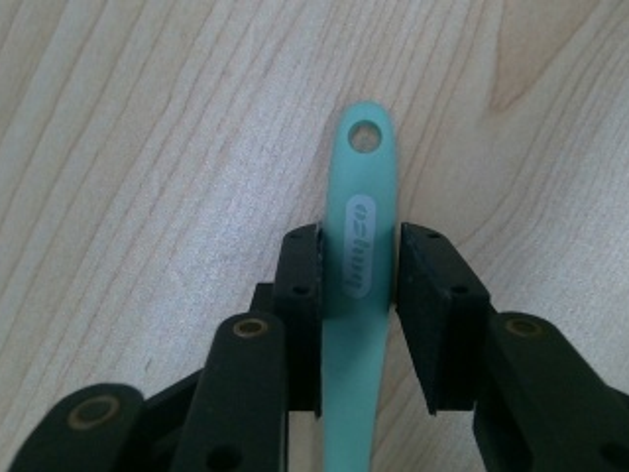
Q: Which is further into the scene, the spot at pixel column 185, row 453 or the spot at pixel column 572, row 252?
A: The spot at pixel column 572, row 252
Q: What's the depth to the teal handle at column 362, row 236?
A: 8.9 cm
Q: What is the depth value of the spot at pixel column 24, row 305?
A: 11.3 cm
Q: What is the depth value of the spot at pixel column 240, row 276?
A: 11.1 cm
Q: Is distance camera to the spot at pixel column 506, row 122 smaller than 6.1 cm? Write 1 for yes and 0 for no.
A: 0
Q: What depth would a depth sensor at the camera report for the spot at pixel column 170, row 85?
A: 10.7 cm
Q: what is distance of the spot at pixel column 325, row 65 to the camera
A: 10.6 cm
